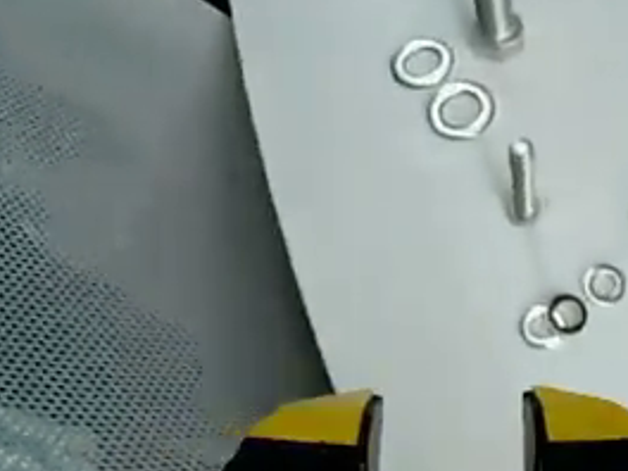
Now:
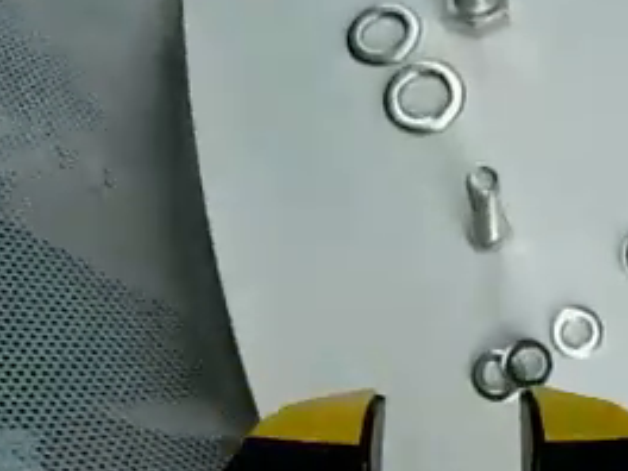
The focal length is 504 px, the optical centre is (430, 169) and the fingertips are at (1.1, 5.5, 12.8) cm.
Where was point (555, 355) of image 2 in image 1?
[588, 305]
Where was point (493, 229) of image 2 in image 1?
[528, 204]
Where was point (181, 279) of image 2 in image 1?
[247, 274]
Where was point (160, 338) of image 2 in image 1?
[227, 326]
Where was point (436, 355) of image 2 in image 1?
[485, 314]
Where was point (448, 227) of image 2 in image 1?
[488, 206]
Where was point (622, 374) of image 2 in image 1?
out of view
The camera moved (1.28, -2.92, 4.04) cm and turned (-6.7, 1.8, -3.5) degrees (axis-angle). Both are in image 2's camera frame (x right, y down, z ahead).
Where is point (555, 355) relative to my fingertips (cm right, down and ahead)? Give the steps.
Same point in image 1: (588, 305)
Lens distortion: noticeable, but triangulation still works here
With the camera's turn undone = (588, 305) rotated by (6.7, -1.8, 3.5) degrees = (561, 251)
Disparity in y = 251 − 355 = -104 px
Pixels from centre = 251 − 169 = 82 px
Depth = (focal length × move down − pixels from centre × move ahead) ÷ disparity = (504 × (-2.92) − 82 × 4.04) ÷ (-104) = (-1471.68 − 331.28) ÷ (-104) = -1802.96 ÷ (-104) = 17.3 cm
Right of the camera ≈ 4.6 cm
Down from the camera ≈ 6.9 cm
From the fingertips = (right, down, depth) − fingertips = (4.6, 6.9, 17.3) − (1.1, 5.5, 12.8) = (3.5, 1.4, 4.5) cm
Is that point where the fingertips would close? no
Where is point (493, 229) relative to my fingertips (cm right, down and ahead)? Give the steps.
Same point in image 1: (528, 204)
Lens distortion: small
With the camera's turn undone = (528, 204) rotated by (6.7, -1.8, 3.5) degrees = (511, 150)
Disparity in y = 150 − 229 = -79 px
Pixels from centre = 150 − 169 = -19 px
Depth = (focal length × move down − pixels from centre × move ahead) ÷ disparity = (504 × (-2.92) − (-19) × 4.04) ÷ (-79) = (-1471.68 − (-76.76)) ÷ (-79) = -1394.92 ÷ (-79) = 17.7 cm
Right of the camera = (x − centre x) × depth ÷ focal length = (493 − 430) × 17.7 ÷ 504 = 2.2 cm
Down from the camera = (y − centre y) × depth ÷ focal length = (229 − 169) × 17.7 ÷ 504 = 2.1 cm
From the fingertips = (right, down, depth) − fingertips = (2.2, 2.1, 17.7) − (1.1, 5.5, 12.8) = (1.1, -3.4, 4.9) cm
Is that point where the fingertips would close? no
